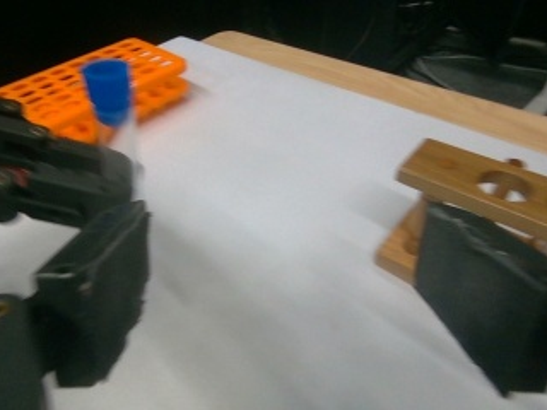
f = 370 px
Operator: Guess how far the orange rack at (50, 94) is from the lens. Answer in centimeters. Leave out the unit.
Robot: 38.3
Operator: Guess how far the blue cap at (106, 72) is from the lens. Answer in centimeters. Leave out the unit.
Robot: 12.2
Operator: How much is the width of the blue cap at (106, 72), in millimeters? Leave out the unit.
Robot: 14
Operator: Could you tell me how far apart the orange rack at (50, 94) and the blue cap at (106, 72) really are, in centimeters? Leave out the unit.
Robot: 31.3
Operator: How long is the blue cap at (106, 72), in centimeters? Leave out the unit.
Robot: 2.1
